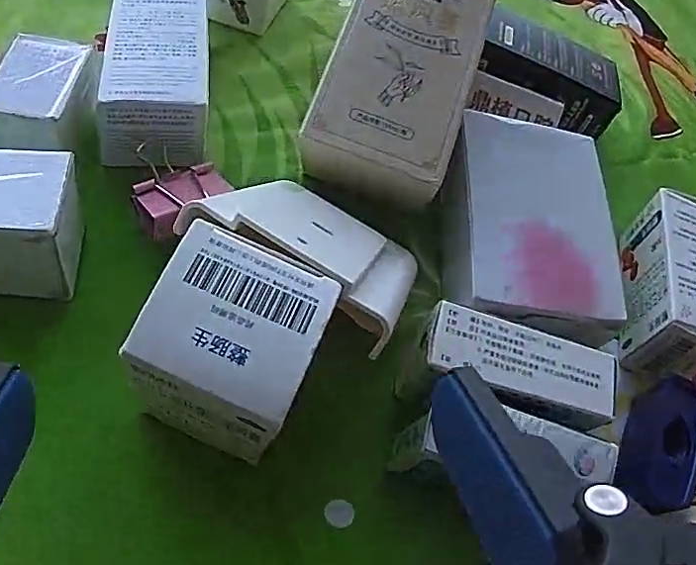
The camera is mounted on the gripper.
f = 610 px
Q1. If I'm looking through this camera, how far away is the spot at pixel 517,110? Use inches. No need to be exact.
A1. 10 in

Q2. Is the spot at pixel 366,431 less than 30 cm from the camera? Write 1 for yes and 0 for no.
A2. 1

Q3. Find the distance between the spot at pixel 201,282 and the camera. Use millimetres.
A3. 137 mm

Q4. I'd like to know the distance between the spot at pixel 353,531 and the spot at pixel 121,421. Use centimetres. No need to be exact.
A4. 8 cm

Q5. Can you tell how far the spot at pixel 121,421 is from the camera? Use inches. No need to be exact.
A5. 7 in

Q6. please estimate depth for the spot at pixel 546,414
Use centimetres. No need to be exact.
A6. 20 cm

